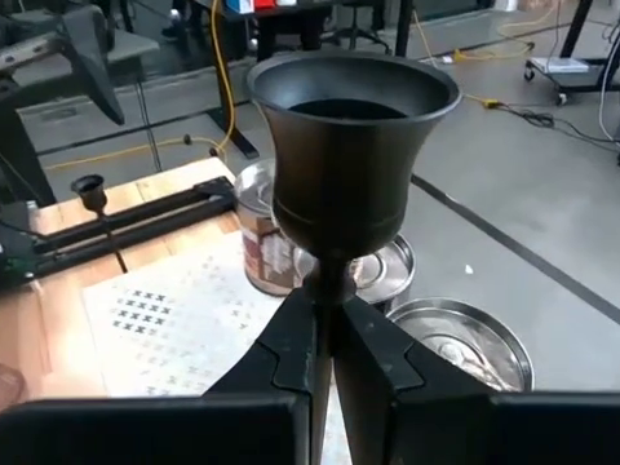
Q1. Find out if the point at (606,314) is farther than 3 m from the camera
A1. No.

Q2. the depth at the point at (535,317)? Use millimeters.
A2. 1614 mm.

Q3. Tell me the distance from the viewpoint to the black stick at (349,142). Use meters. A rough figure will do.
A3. 0.07 m.

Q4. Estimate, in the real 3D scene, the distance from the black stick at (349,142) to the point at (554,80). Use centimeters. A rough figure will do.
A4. 373 cm.

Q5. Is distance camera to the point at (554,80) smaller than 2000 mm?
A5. No.

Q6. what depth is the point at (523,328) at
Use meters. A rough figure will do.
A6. 1.58 m.

